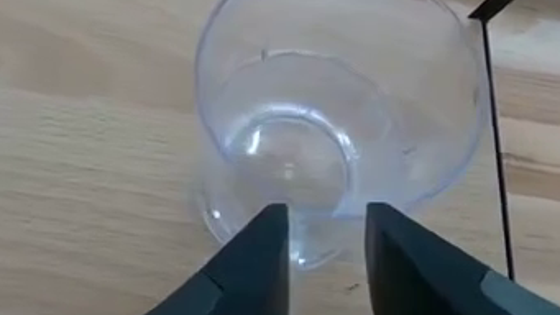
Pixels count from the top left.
distance camera pixel <475, 176>
Answer in a sentence.
Pixel <475, 176> appears at a camera distance of 25.1 cm.
Which of pixel <110, 164> and pixel <467, 222> is the camera farther from? Answer in a sentence.
In terms of distance to the camera, between pixel <110, 164> and pixel <467, 222> the larger belongs to pixel <467, 222>.
When you look at this photo, can you tell me which of the two, pixel <135, 250> or pixel <280, 296>, is positioned farther away from the camera that took it? Answer in a sentence.
Given pixel <135, 250> and pixel <280, 296>, the farther one from the lens is pixel <135, 250>.
